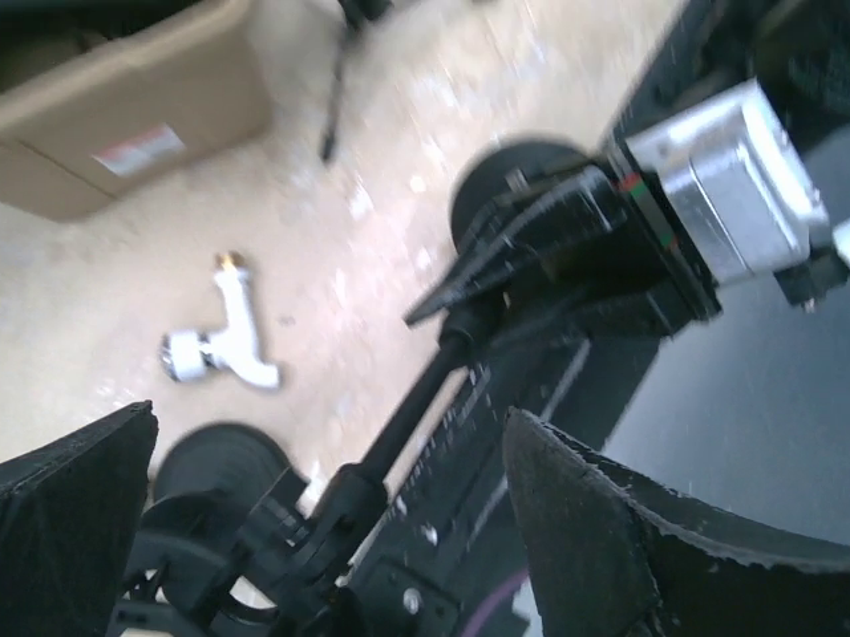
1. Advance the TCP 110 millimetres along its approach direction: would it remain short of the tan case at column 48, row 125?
Yes
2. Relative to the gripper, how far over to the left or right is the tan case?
172 millimetres to the left
